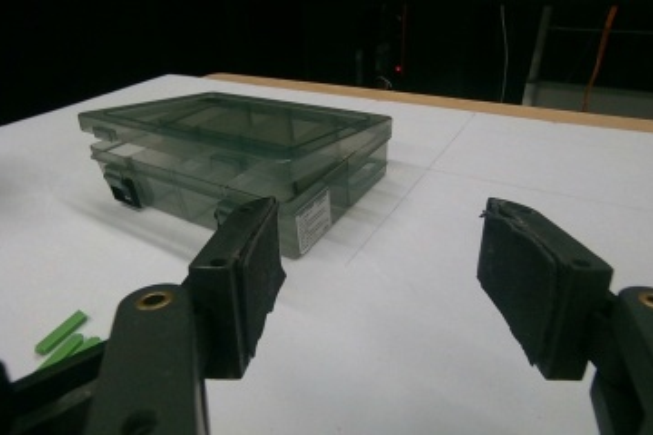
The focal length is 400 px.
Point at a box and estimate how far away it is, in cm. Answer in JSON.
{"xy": [207, 151], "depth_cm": 22.7}
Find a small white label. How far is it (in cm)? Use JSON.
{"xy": [314, 216], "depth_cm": 24.1}
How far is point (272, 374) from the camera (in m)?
0.18
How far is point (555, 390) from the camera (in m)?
0.16
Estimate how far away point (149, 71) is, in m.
1.08
